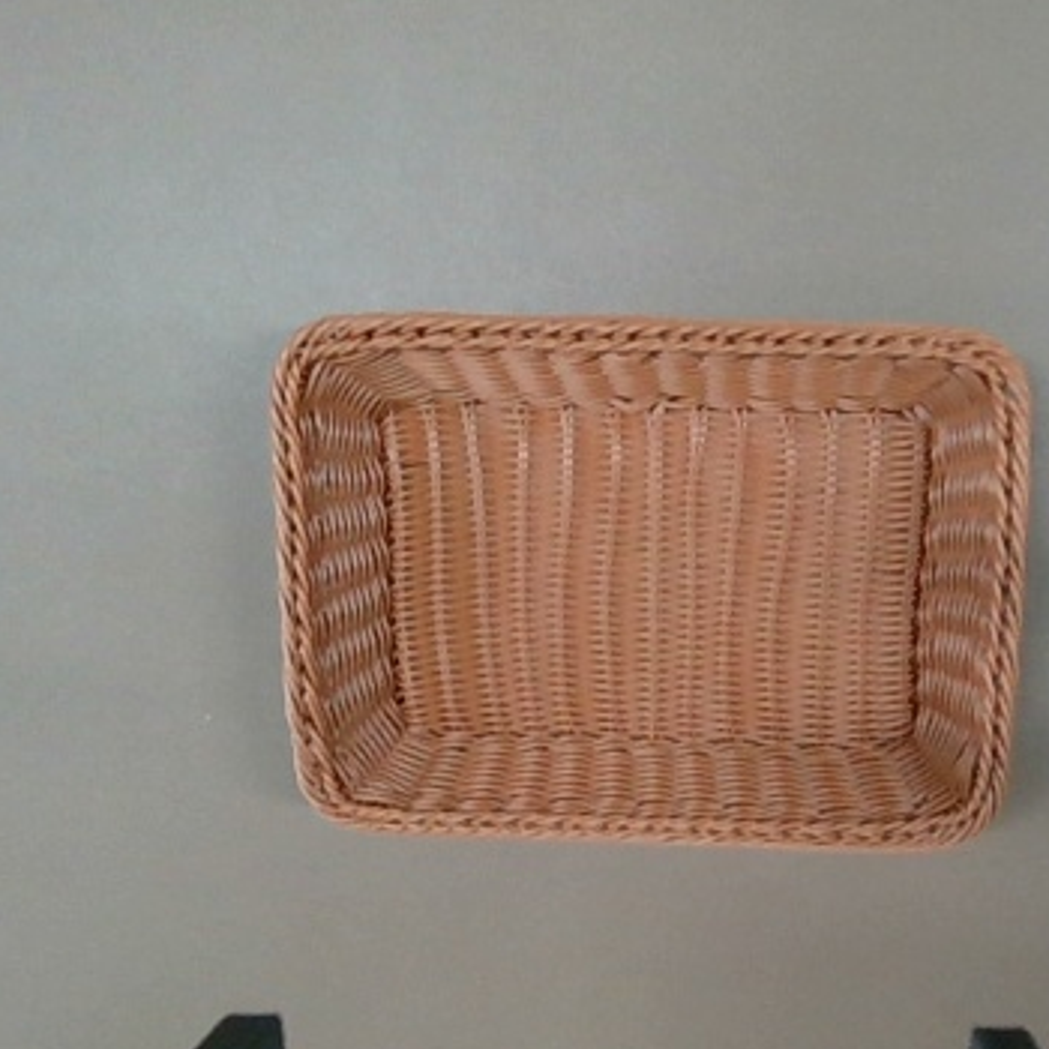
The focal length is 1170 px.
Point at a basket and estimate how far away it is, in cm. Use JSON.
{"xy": [627, 576], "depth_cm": 59.9}
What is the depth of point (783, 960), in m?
0.64
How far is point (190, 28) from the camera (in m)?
0.55
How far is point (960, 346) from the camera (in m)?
0.52
